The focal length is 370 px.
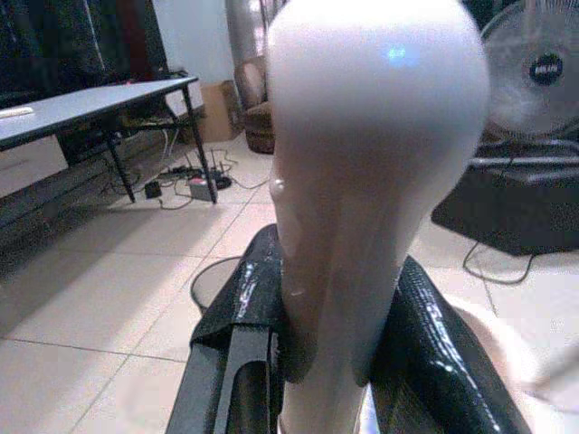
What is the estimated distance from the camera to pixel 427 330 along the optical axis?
63 mm

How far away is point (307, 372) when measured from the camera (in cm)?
7.1

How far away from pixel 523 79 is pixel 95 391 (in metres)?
1.496

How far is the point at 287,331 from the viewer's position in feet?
0.213

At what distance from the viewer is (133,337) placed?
1119 millimetres

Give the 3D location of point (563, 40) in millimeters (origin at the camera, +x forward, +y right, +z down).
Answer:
(1060, 777, -512)

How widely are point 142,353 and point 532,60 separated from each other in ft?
4.666

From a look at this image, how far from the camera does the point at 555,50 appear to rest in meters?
1.066

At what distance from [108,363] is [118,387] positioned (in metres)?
0.104

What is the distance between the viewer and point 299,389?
7.7 centimetres

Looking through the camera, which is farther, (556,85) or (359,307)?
(556,85)

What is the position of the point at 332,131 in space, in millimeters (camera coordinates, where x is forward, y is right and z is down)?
(54, 6, -13)

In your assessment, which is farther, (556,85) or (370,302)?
(556,85)

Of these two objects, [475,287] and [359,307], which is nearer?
[359,307]

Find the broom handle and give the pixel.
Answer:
(362, 163)

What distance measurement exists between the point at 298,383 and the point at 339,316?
0.024m

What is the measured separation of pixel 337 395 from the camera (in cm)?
7.7

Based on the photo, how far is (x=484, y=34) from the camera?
1.103 metres
